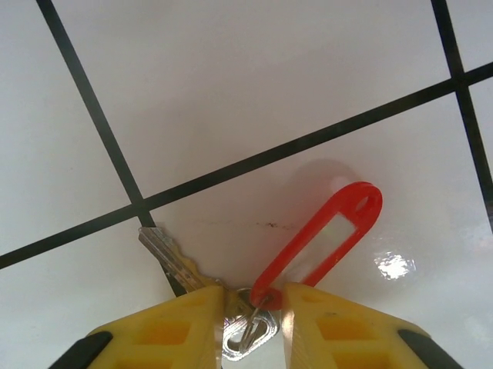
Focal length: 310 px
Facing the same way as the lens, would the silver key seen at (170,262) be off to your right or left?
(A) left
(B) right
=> (A) left
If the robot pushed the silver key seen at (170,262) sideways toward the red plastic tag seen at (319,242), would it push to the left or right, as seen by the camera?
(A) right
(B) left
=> (A) right
